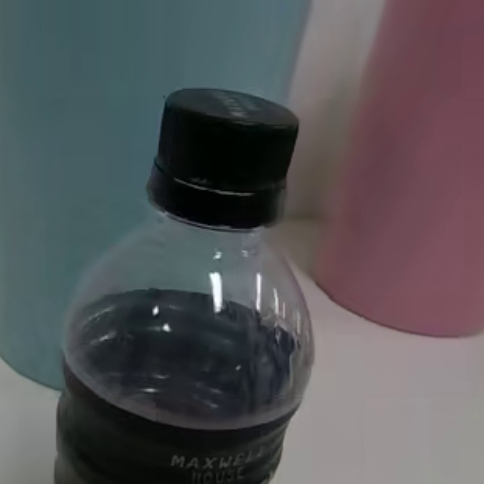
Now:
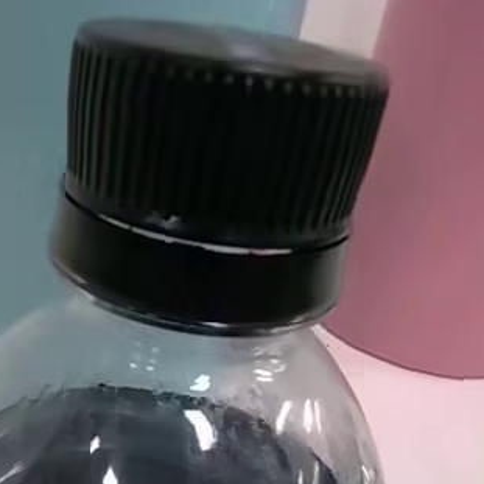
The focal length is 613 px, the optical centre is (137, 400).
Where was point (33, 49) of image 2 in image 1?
[105, 72]
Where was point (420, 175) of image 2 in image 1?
[404, 163]
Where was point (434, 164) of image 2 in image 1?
[416, 154]
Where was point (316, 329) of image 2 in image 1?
[318, 293]
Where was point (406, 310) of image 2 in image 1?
[392, 277]
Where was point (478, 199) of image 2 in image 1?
[450, 184]
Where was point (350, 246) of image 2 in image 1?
[348, 223]
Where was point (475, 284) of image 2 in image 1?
[448, 255]
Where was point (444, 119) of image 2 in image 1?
[423, 117]
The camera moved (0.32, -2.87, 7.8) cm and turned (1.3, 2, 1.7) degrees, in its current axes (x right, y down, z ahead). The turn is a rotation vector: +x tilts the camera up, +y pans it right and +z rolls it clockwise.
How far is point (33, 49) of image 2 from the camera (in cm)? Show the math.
In image 1: (105, 72)
Lens distortion: small
With the camera's turn undone = (105, 72) rotated by (-1.3, -2, -1.7) degrees = (75, 90)
Parallax in x = 75 - 33 = 42 px
Pixels from centre = 75 - 137 = -62 px
Depth = (focal length * move right - pixels from centre * move ahead) / parallax = (613 * 0.32 - (-62) * 7.8) / 42 = (196.16 - (-483.6)) / 42 = 679.76 / 42 = 16.2 cm
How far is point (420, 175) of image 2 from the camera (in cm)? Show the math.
In image 1: (404, 163)
Lens distortion: small
With the camera's turn undone = (404, 163) rotated by (-1.3, -2, -1.7) degrees = (370, 175)
Parallax in x = 370 - 420 = -50 px
Pixels from centre = 370 - 137 = 233 px
Depth = (focal length * move right - pixels from centre * move ahead) / parallax = (613 * 0.32 - 233 * 7.8) / (-50) = (196.16 - 1817.4) / (-50) = -1621.24 / (-50) = 32.4 cm
